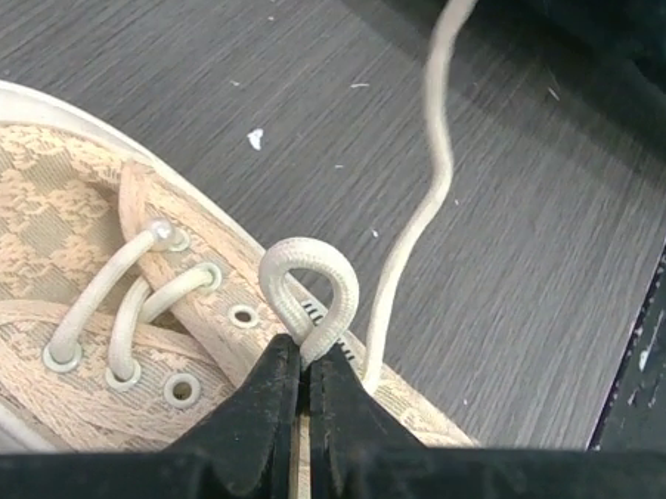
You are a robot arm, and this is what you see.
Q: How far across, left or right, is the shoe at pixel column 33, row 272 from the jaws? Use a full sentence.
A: Measured sideways from the fingers, the position of the shoe at pixel column 33, row 272 is 7.5 centimetres to the left.
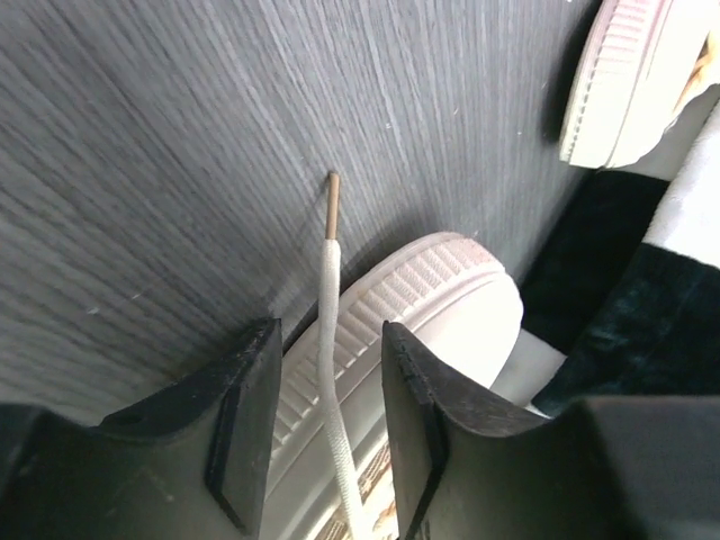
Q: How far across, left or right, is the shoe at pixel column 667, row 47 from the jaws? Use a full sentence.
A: Measured sideways from the fingers, the position of the shoe at pixel column 667, row 47 is 15.0 centimetres to the right.
